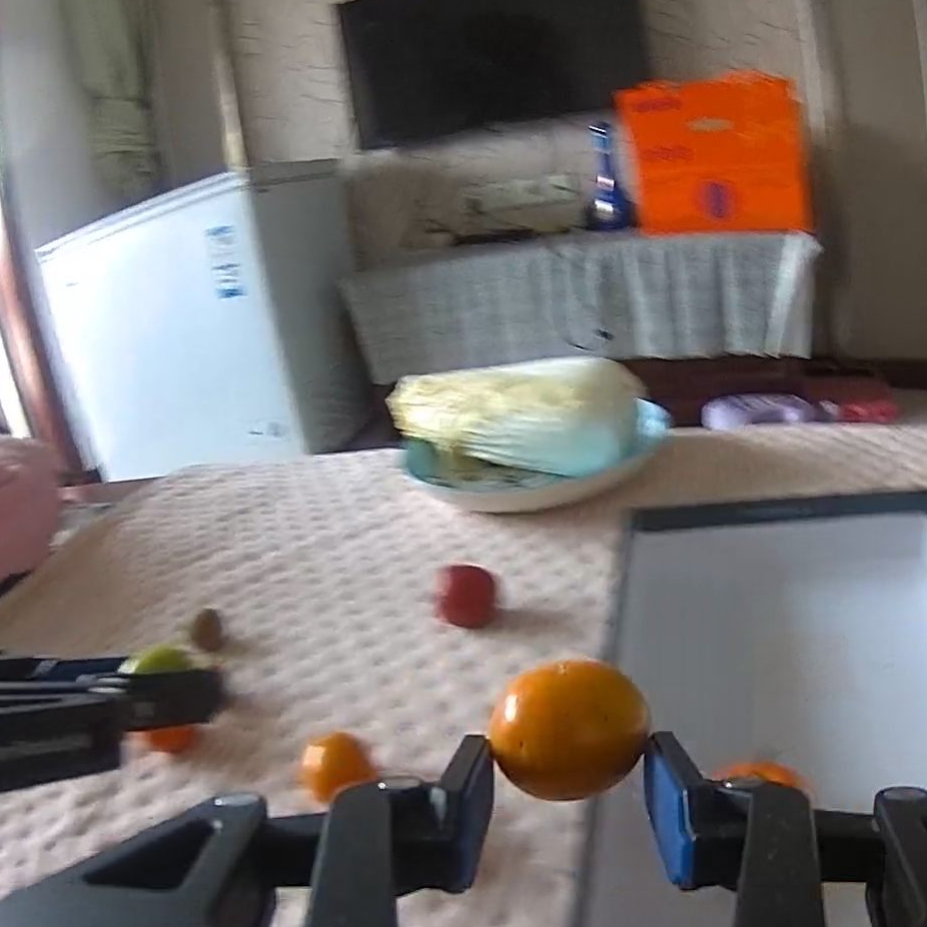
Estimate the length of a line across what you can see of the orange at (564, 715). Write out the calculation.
Real size ≈ 2.7 cm
Endpoints: (546, 664), (593, 794)
Size in pixels = √((593 − 546)² + (794 − 664)²) = 138 px
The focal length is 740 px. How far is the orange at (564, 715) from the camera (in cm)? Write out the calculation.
Distance from the camera = focal length × real size / size in pixels = 740 × 2.7 / 138 = 14.5 cm
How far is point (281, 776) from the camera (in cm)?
31.0
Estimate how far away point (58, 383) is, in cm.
200.5
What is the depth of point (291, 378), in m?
1.82
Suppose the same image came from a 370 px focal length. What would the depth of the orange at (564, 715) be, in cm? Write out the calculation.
Distance from the camera = focal length × real size / size in pixels = 370 × 2.7 / 138 = 7.2 cm
